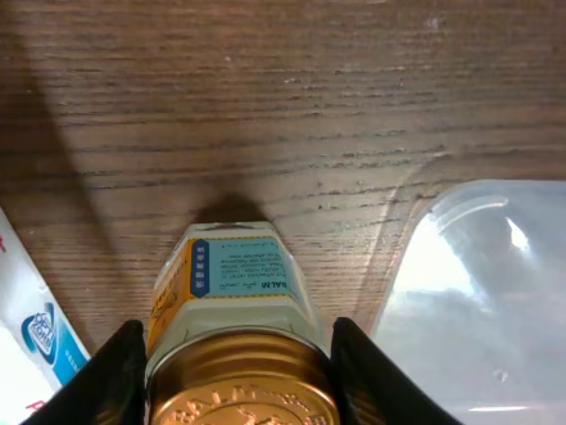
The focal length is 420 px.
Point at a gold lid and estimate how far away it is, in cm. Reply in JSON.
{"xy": [244, 378], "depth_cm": 7.3}
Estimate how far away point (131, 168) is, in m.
0.109
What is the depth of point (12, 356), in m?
0.102
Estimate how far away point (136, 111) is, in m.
0.102
